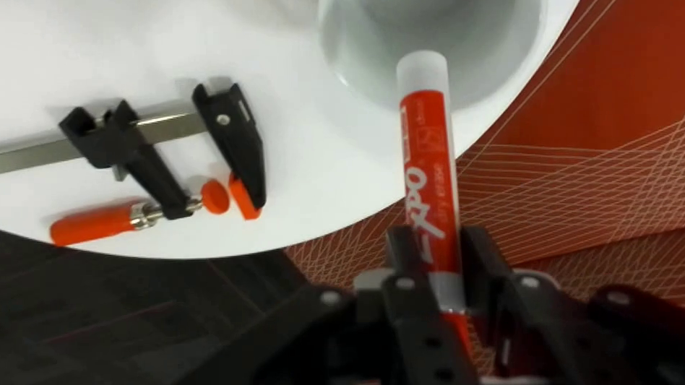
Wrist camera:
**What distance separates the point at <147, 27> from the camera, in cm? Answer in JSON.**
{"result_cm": 31.4}

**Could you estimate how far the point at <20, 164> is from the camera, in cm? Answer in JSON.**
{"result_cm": 38.2}

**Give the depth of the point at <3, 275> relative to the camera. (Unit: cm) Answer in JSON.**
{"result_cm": 166.6}

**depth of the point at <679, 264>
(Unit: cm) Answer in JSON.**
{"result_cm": 79.6}

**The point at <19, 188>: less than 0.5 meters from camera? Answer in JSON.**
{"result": true}

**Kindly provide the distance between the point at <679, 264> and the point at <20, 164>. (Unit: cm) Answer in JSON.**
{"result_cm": 85.5}

